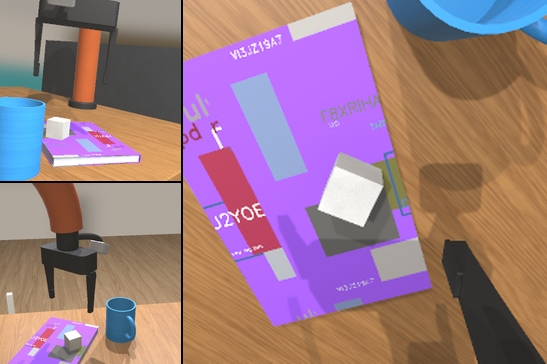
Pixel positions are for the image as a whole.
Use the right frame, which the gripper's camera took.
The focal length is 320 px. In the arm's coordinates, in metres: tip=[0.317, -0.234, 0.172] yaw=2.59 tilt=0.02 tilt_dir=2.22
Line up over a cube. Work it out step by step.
Cube: pixel (350, 190)
Where the gripper would land: (332, 166)
Gap right in the picture: about 0.013 m
Gap up in the picture: about -0.005 m
Picture right, in the arm's axes = (cos(yaw), sin(yaw)) = (cos(2.59), sin(2.59)) = (-0.852, 0.524)
Picture up, in the arm's axes = (-sin(yaw), cos(yaw)) = (-0.524, -0.852)
Move = gap right * picture right + gap up * picture up = 0.013 * (-0.852, 0.524) + (-0.005) * (-0.524, -0.852) = (-0.008, 0.011) m
New position = tip + move = (0.317, -0.234) + (-0.008, 0.011) = (0.309, -0.223) m
Distance to move = sqrt((-0.008)^2 + 0.011^2) = 0.014 m
Lined up to begin with (within 0.02 m)? 0.014 < 0.02, so yes
